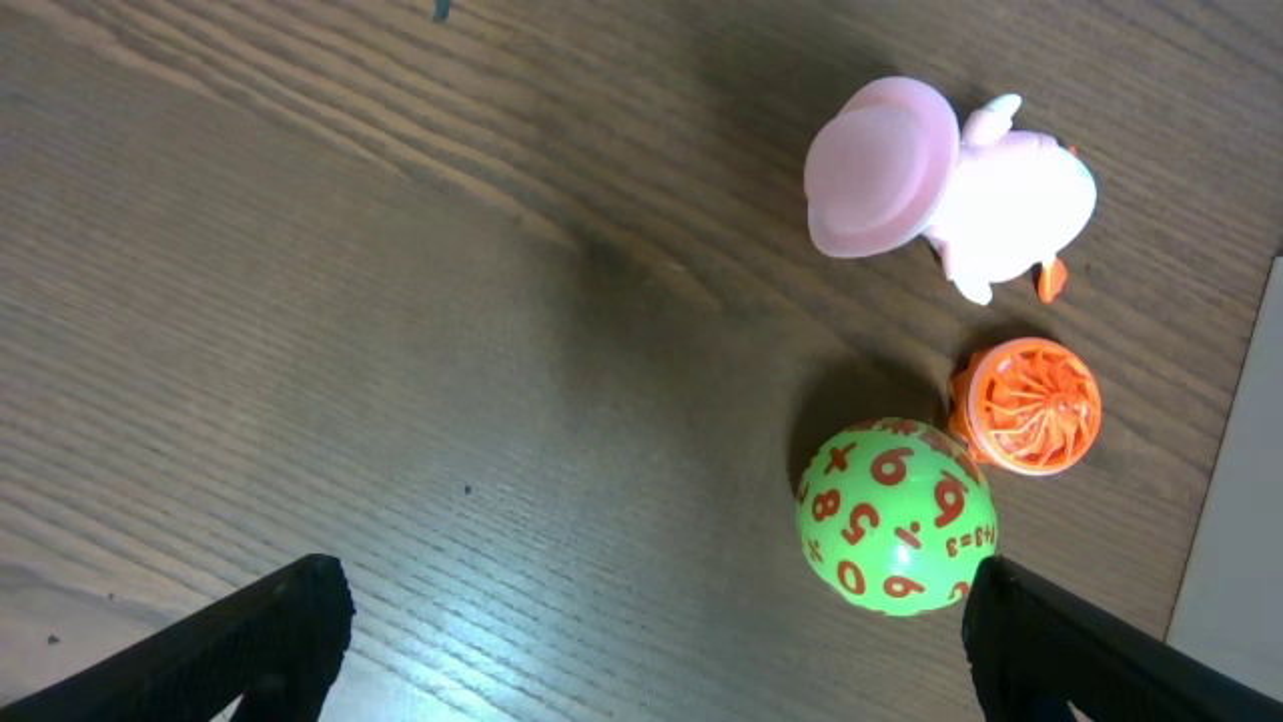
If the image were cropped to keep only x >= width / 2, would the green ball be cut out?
no
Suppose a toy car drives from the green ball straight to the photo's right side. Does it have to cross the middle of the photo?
no
